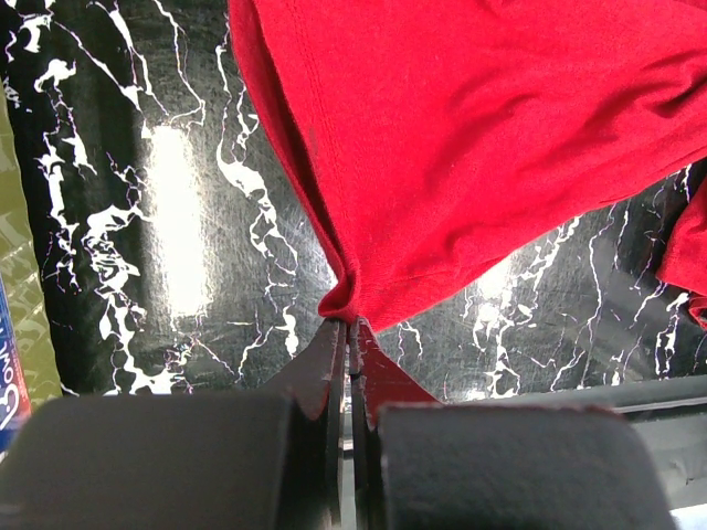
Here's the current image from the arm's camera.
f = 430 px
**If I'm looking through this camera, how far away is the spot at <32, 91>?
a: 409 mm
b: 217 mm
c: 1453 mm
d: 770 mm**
b

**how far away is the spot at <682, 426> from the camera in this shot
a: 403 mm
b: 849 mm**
a

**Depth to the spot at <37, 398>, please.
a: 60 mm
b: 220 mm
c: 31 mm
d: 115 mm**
b

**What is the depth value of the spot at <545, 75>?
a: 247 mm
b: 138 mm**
a

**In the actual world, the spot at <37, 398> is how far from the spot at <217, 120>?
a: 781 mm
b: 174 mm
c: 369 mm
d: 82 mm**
b

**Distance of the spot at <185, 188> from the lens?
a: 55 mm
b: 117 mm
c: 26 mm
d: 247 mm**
d

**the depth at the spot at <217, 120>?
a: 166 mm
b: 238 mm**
b

